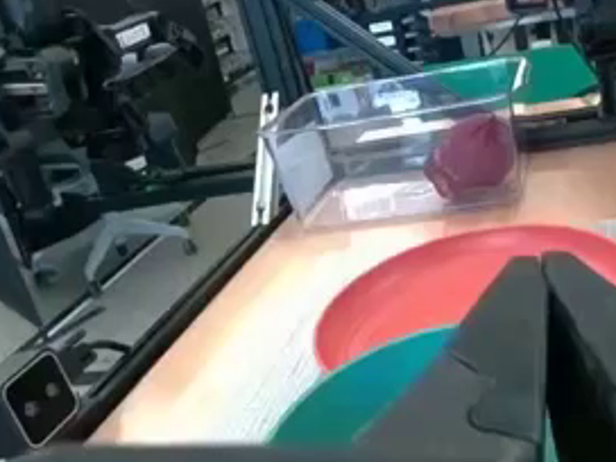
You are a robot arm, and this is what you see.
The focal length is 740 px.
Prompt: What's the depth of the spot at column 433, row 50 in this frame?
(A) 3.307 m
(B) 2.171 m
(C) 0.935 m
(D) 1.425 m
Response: B

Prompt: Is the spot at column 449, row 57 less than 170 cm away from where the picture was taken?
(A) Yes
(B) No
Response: B

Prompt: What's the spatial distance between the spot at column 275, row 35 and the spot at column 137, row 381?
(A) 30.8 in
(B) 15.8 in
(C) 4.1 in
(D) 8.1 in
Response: B

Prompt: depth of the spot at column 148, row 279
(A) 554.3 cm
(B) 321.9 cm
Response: B

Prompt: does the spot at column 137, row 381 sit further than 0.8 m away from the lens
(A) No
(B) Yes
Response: A

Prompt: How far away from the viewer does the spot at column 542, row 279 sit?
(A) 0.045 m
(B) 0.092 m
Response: B

